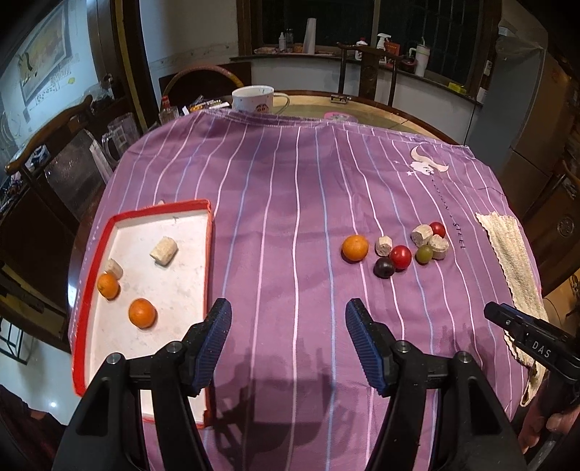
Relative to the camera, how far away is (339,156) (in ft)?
1.339

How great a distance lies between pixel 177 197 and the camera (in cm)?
34.8

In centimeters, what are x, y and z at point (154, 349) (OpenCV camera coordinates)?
(-15.9, 12.6, 20.9)

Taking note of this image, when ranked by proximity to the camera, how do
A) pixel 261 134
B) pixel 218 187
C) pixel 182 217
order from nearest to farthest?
1. pixel 182 217
2. pixel 218 187
3. pixel 261 134

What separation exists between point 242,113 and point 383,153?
34.1cm

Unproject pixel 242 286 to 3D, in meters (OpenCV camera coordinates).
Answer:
(-0.056, 0.052, 0.263)

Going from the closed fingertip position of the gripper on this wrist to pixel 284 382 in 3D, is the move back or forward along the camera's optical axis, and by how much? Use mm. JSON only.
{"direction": "forward", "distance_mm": 68}

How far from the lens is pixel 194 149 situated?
0.416 metres

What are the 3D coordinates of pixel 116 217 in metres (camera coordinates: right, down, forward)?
(-0.296, -0.046, 0.297)

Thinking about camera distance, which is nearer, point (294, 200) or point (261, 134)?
point (294, 200)

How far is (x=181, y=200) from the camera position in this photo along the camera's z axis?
346mm

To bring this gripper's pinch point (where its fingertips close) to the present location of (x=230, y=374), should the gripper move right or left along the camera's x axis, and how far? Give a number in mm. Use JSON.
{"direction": "left", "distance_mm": 62}

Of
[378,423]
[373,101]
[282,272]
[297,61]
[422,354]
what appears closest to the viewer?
[422,354]

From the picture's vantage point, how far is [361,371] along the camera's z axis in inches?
7.95

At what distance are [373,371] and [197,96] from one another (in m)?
1.944

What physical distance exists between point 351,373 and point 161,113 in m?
0.792

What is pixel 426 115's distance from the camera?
1.246 metres

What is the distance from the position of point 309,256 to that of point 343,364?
0.143 metres

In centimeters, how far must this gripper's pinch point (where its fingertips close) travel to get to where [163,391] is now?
9.0

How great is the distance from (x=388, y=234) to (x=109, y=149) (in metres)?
0.678

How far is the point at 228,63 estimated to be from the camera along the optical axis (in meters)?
1.177

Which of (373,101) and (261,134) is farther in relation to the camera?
(373,101)

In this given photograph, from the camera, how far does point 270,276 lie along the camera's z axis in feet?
0.891

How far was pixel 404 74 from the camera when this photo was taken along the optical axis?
1.048 meters

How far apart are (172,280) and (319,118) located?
1.702 feet

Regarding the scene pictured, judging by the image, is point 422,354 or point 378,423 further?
point 378,423

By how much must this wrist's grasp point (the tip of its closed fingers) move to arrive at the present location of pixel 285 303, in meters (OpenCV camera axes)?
(-0.003, 0.034, 0.122)
